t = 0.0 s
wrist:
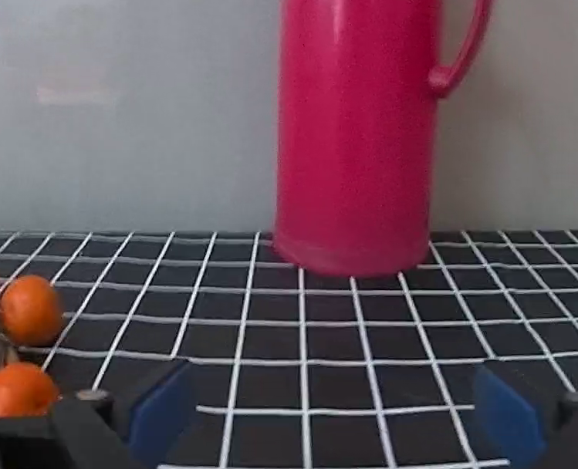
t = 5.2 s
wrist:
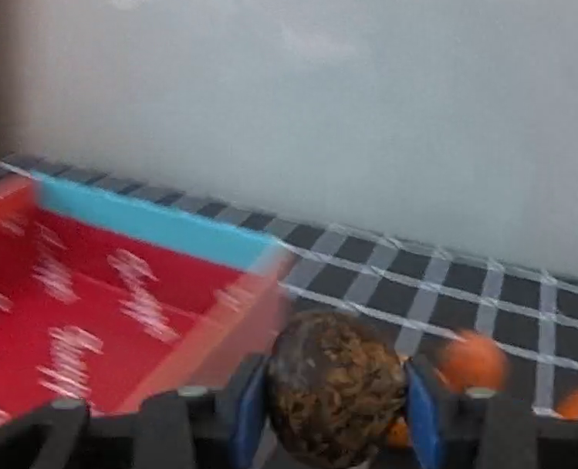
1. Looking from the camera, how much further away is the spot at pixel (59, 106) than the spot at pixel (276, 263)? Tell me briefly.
29 centimeters.
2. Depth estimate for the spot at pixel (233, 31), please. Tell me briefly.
Maybe 45 centimeters.
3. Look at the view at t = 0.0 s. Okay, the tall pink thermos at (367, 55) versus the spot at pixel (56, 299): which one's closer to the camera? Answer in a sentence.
It's the spot at pixel (56, 299).
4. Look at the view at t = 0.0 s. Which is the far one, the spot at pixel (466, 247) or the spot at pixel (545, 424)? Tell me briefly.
Farther: the spot at pixel (466, 247)
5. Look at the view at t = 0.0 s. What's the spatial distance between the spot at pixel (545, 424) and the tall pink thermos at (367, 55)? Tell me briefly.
Roughly 35 centimeters.
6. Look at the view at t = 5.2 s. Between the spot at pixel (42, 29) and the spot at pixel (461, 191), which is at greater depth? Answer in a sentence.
I'd go with the spot at pixel (42, 29).
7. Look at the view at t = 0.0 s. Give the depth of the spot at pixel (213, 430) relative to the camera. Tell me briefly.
Approximately 28 centimeters.
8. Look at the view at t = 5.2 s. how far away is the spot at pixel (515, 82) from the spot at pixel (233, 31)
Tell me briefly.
Roughly 23 centimeters in a straight line.
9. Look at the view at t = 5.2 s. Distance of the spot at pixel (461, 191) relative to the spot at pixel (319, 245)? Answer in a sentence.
My estimate is 12 centimeters.
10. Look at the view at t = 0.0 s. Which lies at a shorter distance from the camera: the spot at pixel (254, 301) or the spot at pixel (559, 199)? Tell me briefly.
Closer: the spot at pixel (254, 301)
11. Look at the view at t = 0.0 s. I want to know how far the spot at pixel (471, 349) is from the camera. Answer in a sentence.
The depth is 35 centimeters.
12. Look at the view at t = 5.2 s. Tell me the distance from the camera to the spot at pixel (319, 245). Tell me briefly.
40 centimeters, roughly.
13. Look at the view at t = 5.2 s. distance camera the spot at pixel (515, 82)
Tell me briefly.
Somewhere near 38 centimeters.
